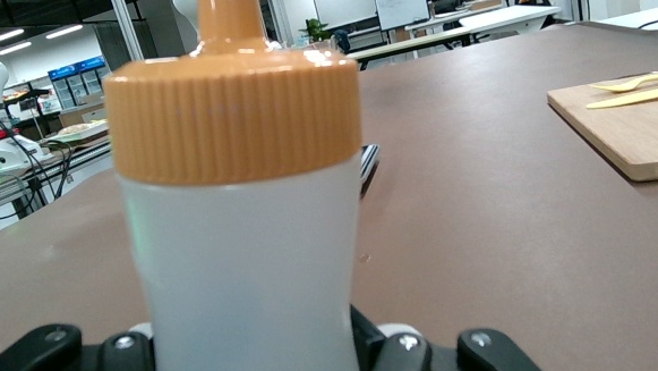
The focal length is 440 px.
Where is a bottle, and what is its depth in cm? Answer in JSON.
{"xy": [236, 136], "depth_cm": 7.7}
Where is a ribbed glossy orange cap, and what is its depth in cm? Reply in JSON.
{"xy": [238, 111], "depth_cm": 7.6}
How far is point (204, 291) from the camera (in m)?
0.08
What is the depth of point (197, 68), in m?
0.08
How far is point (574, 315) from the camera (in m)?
0.24
